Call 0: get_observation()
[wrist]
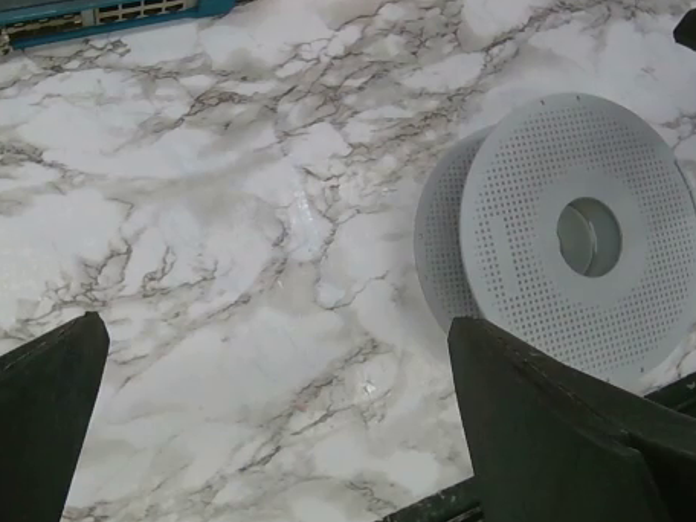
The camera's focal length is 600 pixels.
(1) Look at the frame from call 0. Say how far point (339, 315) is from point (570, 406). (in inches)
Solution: approximately 12.8 in
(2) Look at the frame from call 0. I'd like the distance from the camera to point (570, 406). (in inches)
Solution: approximately 3.7 in
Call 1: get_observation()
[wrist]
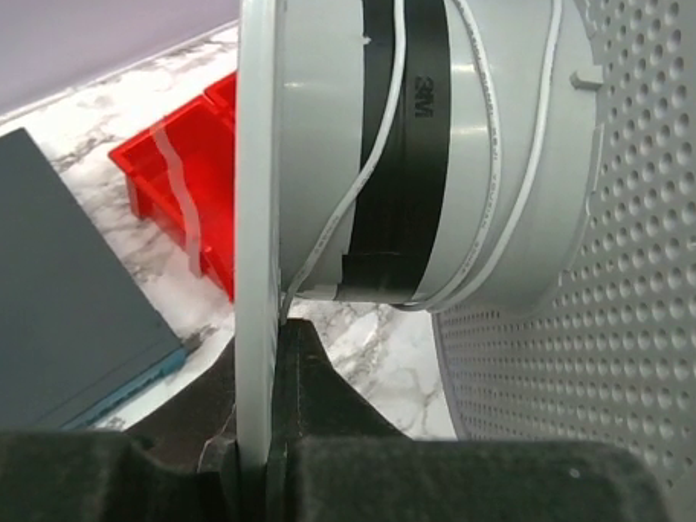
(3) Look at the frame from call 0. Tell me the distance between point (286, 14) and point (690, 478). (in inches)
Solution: approximately 16.5 in
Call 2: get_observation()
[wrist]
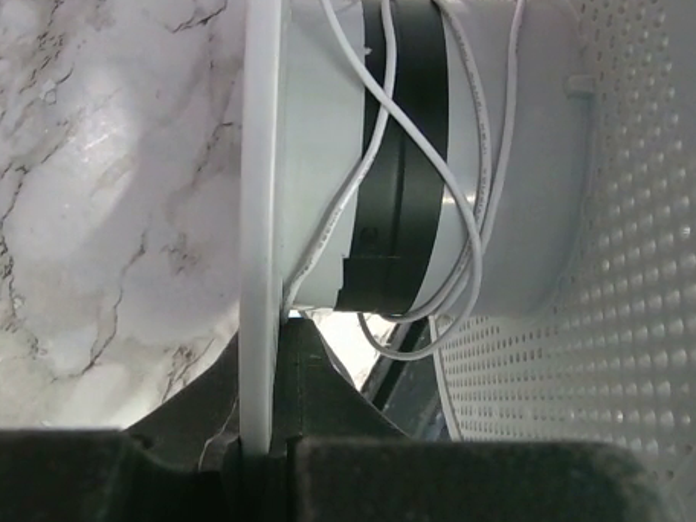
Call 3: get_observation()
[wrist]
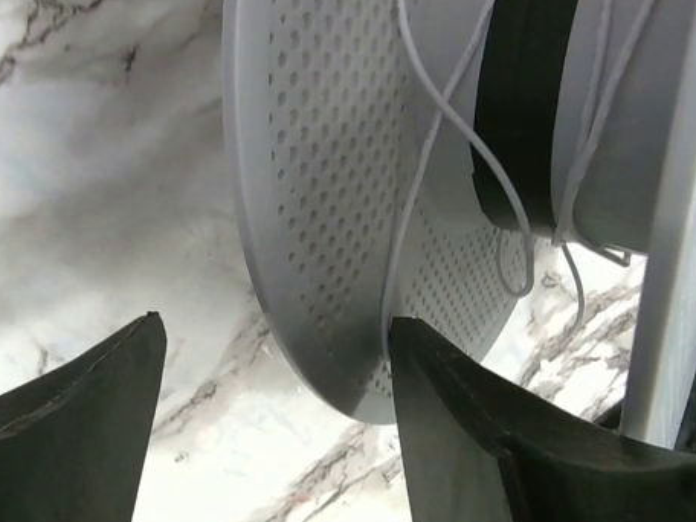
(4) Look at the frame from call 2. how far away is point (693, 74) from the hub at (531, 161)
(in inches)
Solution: approximately 1.3 in
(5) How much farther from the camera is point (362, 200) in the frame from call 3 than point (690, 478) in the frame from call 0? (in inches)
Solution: 2.7 in
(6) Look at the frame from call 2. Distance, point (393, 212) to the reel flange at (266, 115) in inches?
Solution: approximately 2.5 in
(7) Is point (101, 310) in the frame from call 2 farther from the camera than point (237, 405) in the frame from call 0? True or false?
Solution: false
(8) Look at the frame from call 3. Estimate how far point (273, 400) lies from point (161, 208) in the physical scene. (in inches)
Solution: approximately 3.7 in
